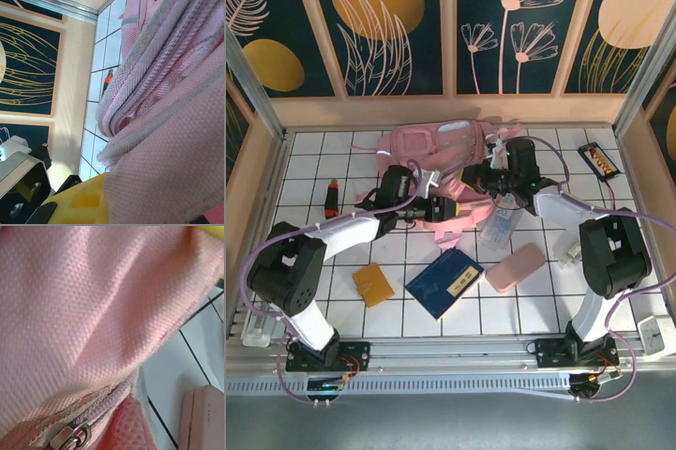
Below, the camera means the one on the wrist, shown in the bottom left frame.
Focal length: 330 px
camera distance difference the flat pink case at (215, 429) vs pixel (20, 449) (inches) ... 9
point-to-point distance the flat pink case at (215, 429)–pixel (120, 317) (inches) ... 10
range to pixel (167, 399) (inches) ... 12
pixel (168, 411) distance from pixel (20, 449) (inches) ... 10
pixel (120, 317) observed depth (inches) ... 3
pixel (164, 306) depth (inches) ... 3
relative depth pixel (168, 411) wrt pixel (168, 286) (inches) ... 9
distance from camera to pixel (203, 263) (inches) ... 3
